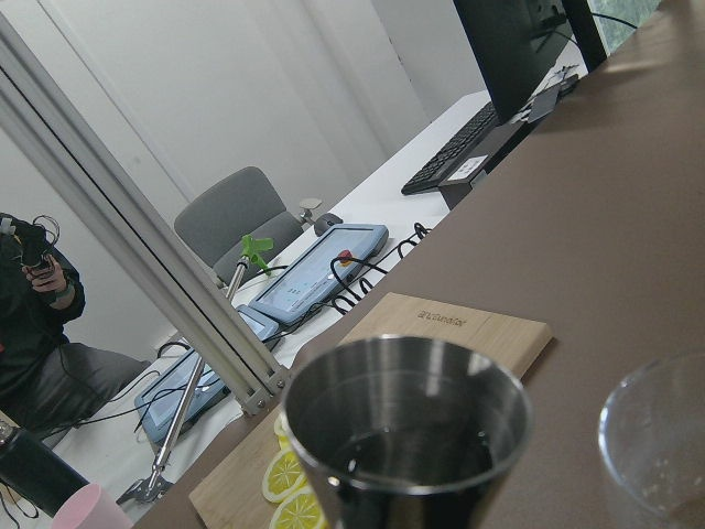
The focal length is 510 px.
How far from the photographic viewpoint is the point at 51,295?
1327mm

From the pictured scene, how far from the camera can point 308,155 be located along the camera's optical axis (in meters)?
2.74

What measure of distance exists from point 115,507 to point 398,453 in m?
0.57

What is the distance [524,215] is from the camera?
26.31 inches

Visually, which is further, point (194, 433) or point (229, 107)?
point (229, 107)

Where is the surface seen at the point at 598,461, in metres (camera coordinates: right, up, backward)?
(0.169, -0.133, -0.352)

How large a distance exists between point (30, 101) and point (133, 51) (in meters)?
2.06

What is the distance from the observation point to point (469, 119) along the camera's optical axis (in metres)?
1.44

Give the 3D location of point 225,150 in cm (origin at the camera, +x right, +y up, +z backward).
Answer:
(-62.3, 57.1, -249.9)

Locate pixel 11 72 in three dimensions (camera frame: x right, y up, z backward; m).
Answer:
(-0.309, 0.177, -0.461)

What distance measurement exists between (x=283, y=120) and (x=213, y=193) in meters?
0.77

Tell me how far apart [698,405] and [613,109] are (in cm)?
70.9

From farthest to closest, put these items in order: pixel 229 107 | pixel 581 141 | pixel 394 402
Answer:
pixel 229 107 > pixel 581 141 > pixel 394 402

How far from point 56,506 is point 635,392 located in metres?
0.90

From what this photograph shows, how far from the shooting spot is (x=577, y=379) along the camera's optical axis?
41.6 centimetres

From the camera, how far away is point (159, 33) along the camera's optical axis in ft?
7.55

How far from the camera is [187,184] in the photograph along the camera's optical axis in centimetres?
241.9

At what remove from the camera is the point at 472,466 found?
220 mm

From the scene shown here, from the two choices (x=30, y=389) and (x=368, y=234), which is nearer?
(x=368, y=234)

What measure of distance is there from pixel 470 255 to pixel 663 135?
0.29 meters

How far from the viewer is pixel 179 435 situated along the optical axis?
882mm

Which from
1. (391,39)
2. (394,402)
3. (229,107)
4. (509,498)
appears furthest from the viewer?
(229,107)

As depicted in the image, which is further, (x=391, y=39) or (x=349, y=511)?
(x=391, y=39)
